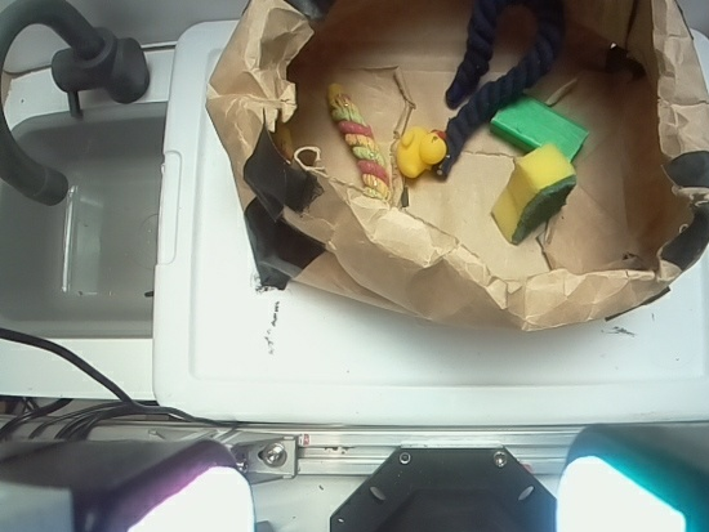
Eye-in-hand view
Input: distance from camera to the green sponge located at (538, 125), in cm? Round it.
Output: Approximately 28 centimeters.
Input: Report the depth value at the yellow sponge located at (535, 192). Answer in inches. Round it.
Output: I'd estimate 10 inches.
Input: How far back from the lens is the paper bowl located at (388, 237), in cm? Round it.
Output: 17 centimeters or so.
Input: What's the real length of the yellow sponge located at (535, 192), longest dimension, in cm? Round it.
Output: Roughly 6 centimeters at its longest.
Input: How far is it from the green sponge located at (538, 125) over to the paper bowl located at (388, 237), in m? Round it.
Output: ~0.17 meters
